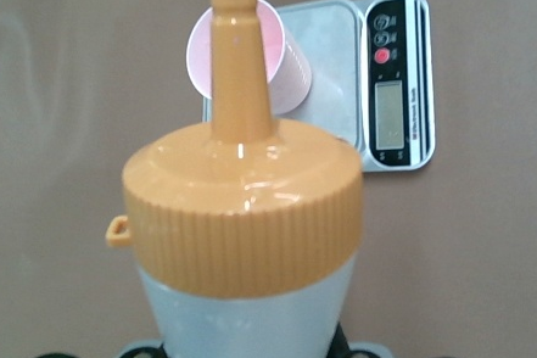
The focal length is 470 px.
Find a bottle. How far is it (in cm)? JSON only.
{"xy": [241, 224], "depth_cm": 8.1}
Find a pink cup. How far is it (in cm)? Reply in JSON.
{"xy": [287, 68], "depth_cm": 32.7}
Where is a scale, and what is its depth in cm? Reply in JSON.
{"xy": [365, 45], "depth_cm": 39.3}
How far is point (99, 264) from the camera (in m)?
0.494
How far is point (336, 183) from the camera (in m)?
0.090
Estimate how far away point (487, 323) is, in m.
0.352
